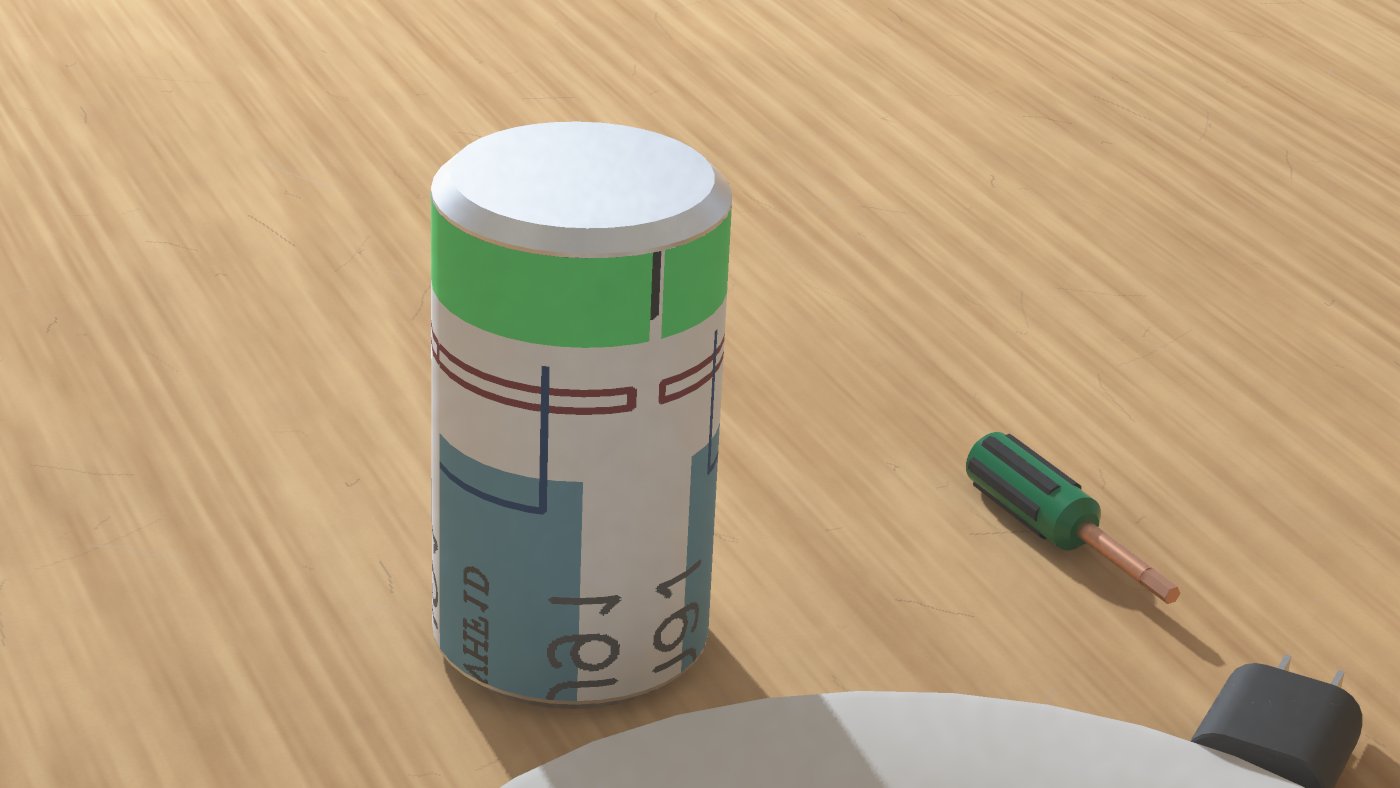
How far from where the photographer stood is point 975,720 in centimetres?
59.7

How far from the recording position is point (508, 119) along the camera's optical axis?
0.928 metres

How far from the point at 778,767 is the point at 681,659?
5.0 centimetres

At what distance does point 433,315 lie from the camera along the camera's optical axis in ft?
1.948

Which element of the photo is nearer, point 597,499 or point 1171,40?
point 597,499

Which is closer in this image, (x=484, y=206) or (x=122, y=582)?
(x=484, y=206)

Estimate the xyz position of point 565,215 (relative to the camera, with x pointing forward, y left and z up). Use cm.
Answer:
(56.7, 2.8, 3.8)

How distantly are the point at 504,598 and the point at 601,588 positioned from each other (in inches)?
0.89

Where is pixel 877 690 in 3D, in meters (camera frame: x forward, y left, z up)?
(0.631, -0.042, -0.070)

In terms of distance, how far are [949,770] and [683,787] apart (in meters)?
0.059

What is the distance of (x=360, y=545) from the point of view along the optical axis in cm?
67.8

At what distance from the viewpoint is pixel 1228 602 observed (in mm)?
673

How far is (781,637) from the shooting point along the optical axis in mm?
649

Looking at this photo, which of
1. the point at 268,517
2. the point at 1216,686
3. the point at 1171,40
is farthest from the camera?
the point at 1171,40

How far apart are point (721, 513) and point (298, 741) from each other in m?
0.144

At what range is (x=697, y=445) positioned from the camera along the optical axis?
0.599 meters

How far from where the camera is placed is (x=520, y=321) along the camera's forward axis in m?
0.570
